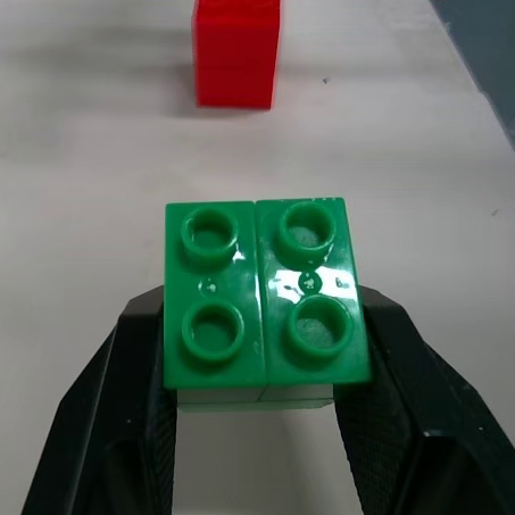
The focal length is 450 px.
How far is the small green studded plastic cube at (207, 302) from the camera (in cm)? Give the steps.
Real size ≈ 1.6 cm
Edge pixels: (165, 304), (259, 301)
Apparent size = √((259 - 165)² + (304 - 301)²) = 94 px
Depth = focal length × real size / apparent size = 450 × 1.6 / 94 = 7.7 cm
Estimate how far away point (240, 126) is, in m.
0.17
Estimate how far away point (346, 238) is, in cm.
8.0
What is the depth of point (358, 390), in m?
0.08
